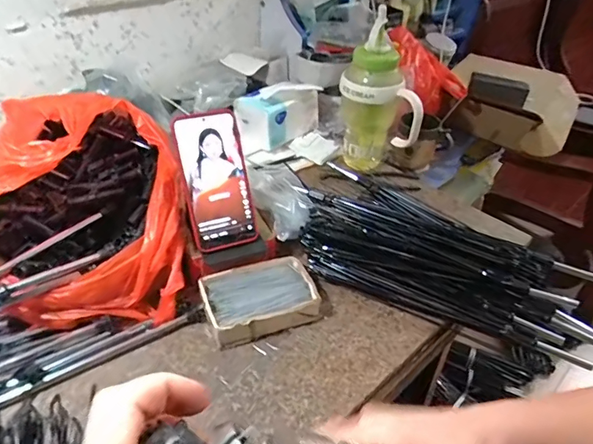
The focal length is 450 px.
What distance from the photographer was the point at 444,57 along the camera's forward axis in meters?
1.118

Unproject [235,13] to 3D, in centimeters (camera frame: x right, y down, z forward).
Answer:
(-12.6, -43.2, 93.1)

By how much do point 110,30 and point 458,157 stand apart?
0.822 metres

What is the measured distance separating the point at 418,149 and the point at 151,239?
23.91 inches

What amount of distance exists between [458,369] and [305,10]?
104.9 centimetres

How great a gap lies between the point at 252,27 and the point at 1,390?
82.4 centimetres

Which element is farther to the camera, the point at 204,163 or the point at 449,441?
the point at 204,163

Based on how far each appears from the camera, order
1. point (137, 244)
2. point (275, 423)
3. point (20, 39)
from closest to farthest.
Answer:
point (275, 423)
point (137, 244)
point (20, 39)

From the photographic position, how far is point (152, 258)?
0.515 meters

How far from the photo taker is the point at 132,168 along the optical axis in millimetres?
564

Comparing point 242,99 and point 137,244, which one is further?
point 242,99

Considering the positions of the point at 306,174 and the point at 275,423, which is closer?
the point at 275,423

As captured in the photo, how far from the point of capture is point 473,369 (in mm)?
1295

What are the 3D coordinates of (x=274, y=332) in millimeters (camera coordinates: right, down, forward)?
(-26, 132, 535)

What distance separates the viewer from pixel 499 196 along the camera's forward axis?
4.739 feet

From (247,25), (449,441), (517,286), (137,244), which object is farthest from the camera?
(247,25)

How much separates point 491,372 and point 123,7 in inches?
50.95

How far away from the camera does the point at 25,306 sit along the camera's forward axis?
0.488 meters

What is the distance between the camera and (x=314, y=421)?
0.450 m

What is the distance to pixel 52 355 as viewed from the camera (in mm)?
482

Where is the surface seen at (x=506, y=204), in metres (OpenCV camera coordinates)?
(0.699, -0.060, 1.482)

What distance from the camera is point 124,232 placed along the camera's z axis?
0.542m

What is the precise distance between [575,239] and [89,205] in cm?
154.6
